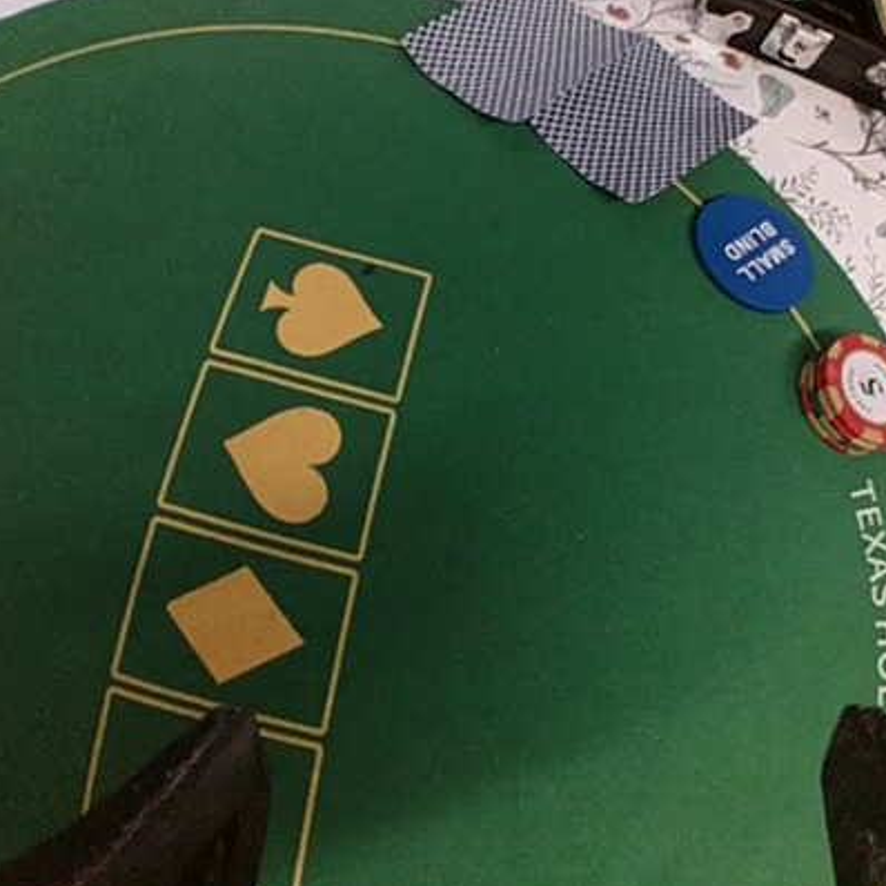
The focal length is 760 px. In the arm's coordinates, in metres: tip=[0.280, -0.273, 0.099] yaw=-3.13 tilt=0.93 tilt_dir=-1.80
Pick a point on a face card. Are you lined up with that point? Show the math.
Face card: pixel (510, 50)
Going straight down, the gripper lands at: (438, 736)
Offset right in the image ≈ 0.011 m
Offset up in the image ≈ 0.229 m
Image right, in the arm's axes = (cos(yaw), sin(yaw)) = (cos(-3.13), sin(-3.13)) = (-1.000, -0.012)
Image up, in the arm's axes = (-sin(yaw), cos(yaw)) = (0.012, -1.000)
Move = offset right * image right + offset up * image up = 0.011 * (-1.000, -0.012) + 0.229 * (0.012, -1.000) = (-0.008, -0.229) m
New position = tip + move = (0.280, -0.273) + (-0.008, -0.229) = (0.272, -0.502) m
Length of the move = sqrt((-0.008)^2 + (-0.229)^2) = 0.229 m
Lined up (within 0.02 m)? 0.229 >= 0.02, so no
